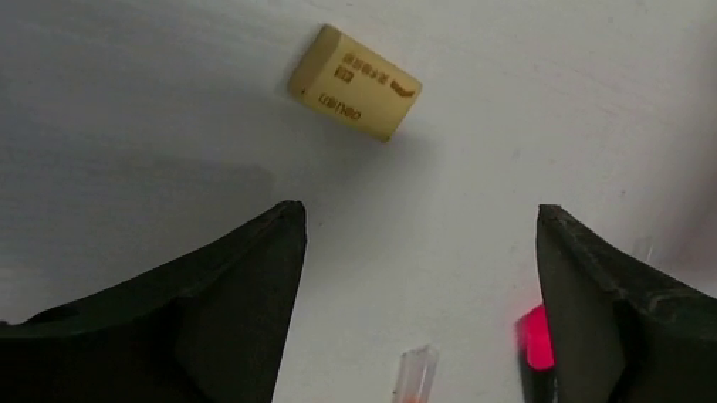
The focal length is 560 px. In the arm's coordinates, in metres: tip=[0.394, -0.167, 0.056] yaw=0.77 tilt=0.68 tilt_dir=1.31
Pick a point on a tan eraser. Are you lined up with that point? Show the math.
Tan eraser: at (340, 80)
Where the gripper would land if lowered straight down: (347, 148)
Gap right in the picture ~ -0.007 m
Gap up in the picture ~ 0.030 m
Picture right, in the arm's axes = (cos(yaw), sin(yaw)) = (cos(0.77), sin(0.77)) = (0.718, 0.696)
Picture up, in the arm's axes = (-sin(yaw), cos(yaw)) = (-0.696, 0.718)
Move = gap right * picture right + gap up * picture up = -0.007 * (0.718, 0.696) + 0.030 * (-0.696, 0.718) = (-0.026, 0.017) m
Target = tip + move = (0.394, -0.167) + (-0.026, 0.017) = (0.368, -0.150) m
Distance to move = sqrt((-0.026)**2 + 0.017**2) = 0.031 m
Lined up (within 0.02 m)? 0.031 >= 0.02, so no
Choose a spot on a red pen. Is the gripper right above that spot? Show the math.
Red pen: at (418, 363)
Where the gripper would land if lowered straight down: (347, 148)
Gap right in the picture ~ 0.022 m
Gap up in the picture ~ -0.123 m
Picture right, in the arm's axes = (cos(yaw), sin(yaw)) = (cos(0.77), sin(0.77)) = (0.718, 0.696)
Picture up, in the arm's axes = (-sin(yaw), cos(yaw)) = (-0.696, 0.718)
Move = gap right * picture right + gap up * picture up = 0.022 * (0.718, 0.696) + (-0.123) * (-0.696, 0.718) = (0.101, -0.073) m
Target = tip + move = (0.394, -0.167) + (0.101, -0.073) = (0.495, -0.240) m
Distance to move = sqrt(0.101**2 + (-0.073)**2) = 0.125 m
Lined up (within 0.02 m)? 0.125 >= 0.02, so no
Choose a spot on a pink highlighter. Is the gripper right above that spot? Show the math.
Pink highlighter: at (535, 346)
Where the gripper would land if lowered straight down: (347, 148)
Gap right in the picture ~ 0.089 m
Gap up in the picture ~ -0.147 m
Picture right, in the arm's axes = (cos(yaw), sin(yaw)) = (cos(0.77), sin(0.77)) = (0.718, 0.696)
Picture up, in the arm's axes = (-sin(yaw), cos(yaw)) = (-0.696, 0.718)
Move = gap right * picture right + gap up * picture up = 0.089 * (0.718, 0.696) + (-0.147) * (-0.696, 0.718) = (0.166, -0.044) m
Target = tip + move = (0.394, -0.167) + (0.166, -0.044) = (0.560, -0.211) m
Distance to move = sqrt(0.166**2 + (-0.044)**2) = 0.172 m
Lined up (within 0.02 m)? 0.172 >= 0.02, so no
